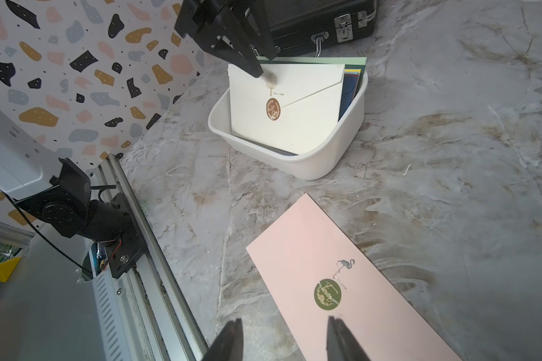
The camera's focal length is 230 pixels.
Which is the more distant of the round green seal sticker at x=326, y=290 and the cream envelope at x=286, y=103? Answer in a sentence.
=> Between the round green seal sticker at x=326, y=290 and the cream envelope at x=286, y=103, the greater distance from the camera belongs to the cream envelope.
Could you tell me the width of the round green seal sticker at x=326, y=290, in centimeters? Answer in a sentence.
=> The width of the round green seal sticker at x=326, y=290 is 2.9 centimeters.
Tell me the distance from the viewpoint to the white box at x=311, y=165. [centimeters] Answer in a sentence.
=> The distance from the camera to the white box at x=311, y=165 is 27.9 centimeters.
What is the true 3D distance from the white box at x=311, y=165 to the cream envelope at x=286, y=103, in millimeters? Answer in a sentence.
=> The vector from the white box at x=311, y=165 to the cream envelope at x=286, y=103 has a length of 115 millimeters.
